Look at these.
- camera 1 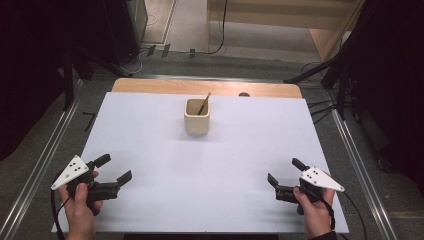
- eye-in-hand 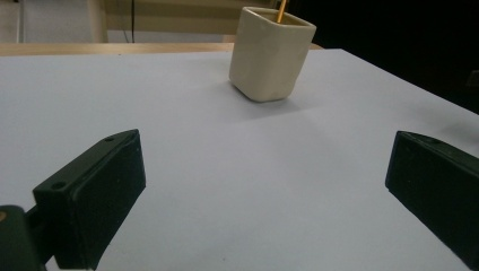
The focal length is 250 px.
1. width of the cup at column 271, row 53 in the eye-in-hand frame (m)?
Around 0.096 m.
